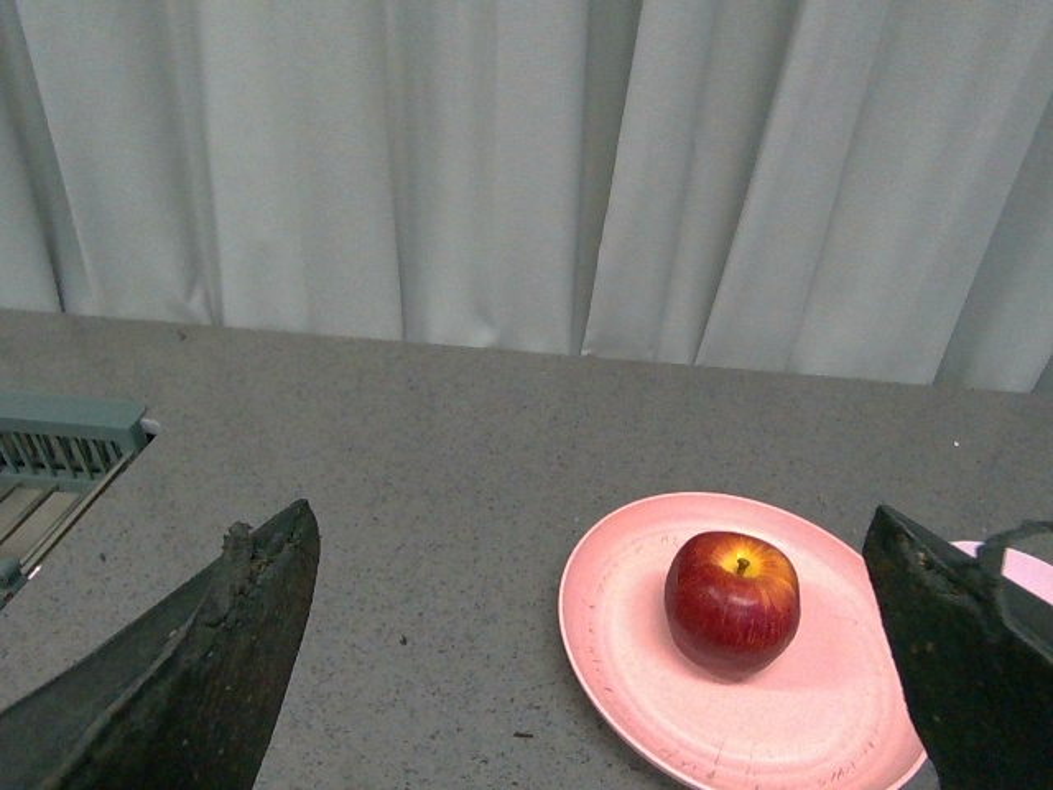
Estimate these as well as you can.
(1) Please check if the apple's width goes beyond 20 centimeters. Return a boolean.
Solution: False
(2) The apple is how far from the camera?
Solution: 36.1 centimeters
